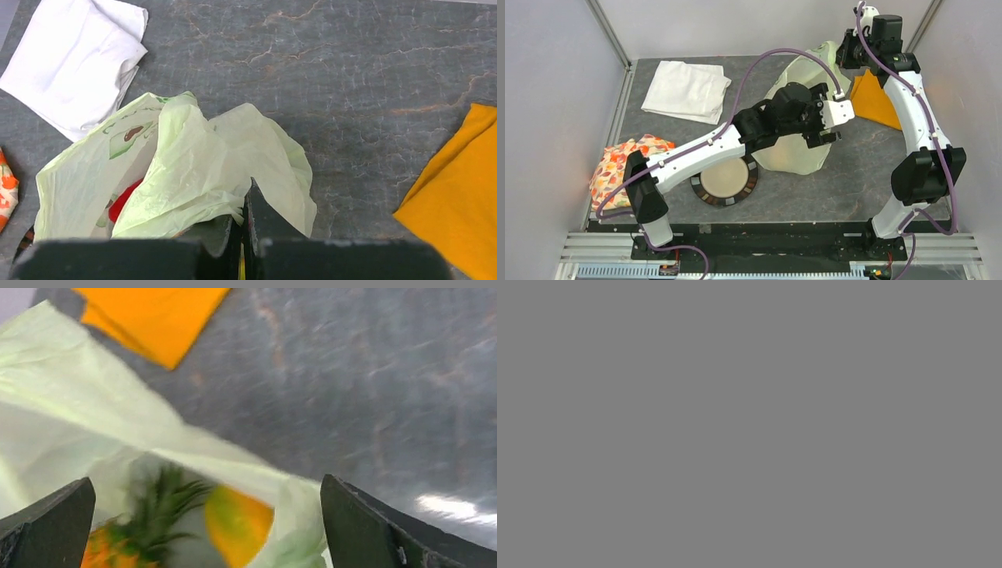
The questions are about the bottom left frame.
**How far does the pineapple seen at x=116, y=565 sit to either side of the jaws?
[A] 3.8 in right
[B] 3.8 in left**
B

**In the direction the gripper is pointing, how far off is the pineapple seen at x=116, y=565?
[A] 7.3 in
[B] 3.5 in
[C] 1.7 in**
B

